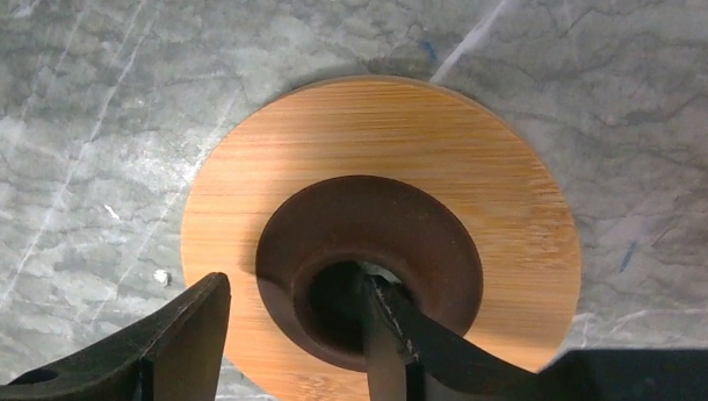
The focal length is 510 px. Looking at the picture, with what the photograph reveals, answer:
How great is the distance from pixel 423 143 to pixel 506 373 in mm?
72

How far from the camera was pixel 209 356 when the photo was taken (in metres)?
0.120

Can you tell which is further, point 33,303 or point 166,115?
point 33,303

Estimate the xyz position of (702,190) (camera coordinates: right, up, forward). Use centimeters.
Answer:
(9.3, 0.3, 14.1)

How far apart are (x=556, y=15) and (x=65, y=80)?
5.73 inches

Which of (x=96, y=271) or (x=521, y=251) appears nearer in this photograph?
(x=521, y=251)

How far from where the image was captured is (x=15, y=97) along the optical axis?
0.161 metres

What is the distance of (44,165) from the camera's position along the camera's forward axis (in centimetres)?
17.0

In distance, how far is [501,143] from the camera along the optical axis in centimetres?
13.2

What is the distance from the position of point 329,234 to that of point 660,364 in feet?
0.350

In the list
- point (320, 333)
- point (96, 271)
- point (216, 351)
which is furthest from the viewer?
point (96, 271)

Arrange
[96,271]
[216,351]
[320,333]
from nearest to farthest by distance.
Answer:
[216,351] → [320,333] → [96,271]

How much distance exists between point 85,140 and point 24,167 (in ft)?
0.097

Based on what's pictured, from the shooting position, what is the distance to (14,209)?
179 mm

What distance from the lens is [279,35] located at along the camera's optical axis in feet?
0.465

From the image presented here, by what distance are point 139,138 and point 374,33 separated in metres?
0.082

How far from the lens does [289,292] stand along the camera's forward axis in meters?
0.146

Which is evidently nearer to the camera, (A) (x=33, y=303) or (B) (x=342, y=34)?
(B) (x=342, y=34)

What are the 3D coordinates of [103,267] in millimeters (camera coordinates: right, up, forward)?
(-95, -25, 182)

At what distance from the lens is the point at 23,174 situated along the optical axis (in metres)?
0.172

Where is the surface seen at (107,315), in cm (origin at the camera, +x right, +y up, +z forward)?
(-9.8, -4.6, 19.1)

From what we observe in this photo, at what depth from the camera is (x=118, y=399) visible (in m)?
0.065

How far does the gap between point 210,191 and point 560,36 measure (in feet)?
0.339
